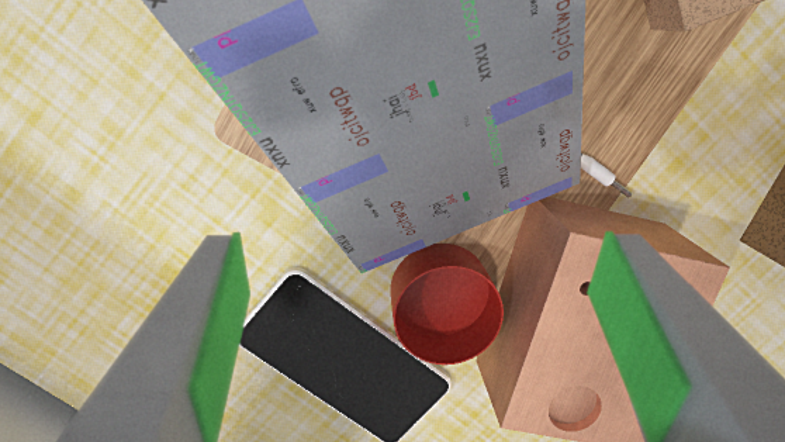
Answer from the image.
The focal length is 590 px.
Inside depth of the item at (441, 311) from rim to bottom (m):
0.032
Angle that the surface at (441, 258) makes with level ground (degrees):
89
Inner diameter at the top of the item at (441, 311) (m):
0.065
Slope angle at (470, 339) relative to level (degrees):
89
